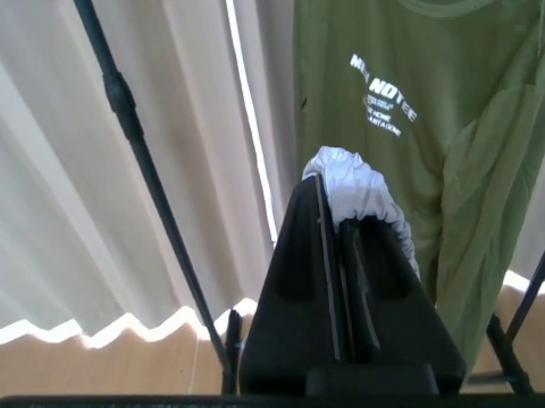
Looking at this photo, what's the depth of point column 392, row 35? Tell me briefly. I'd say 44.5 cm.
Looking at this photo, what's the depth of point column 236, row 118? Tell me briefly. I'd say 71.7 cm.
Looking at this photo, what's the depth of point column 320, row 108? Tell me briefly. I'd say 63.7 cm.
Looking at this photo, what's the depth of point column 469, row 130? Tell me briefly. I'd say 39.0 cm.
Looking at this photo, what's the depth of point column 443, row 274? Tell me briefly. I'd say 48.8 cm.
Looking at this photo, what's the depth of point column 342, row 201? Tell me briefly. I'd say 11.5 cm.
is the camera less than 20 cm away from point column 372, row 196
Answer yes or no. yes
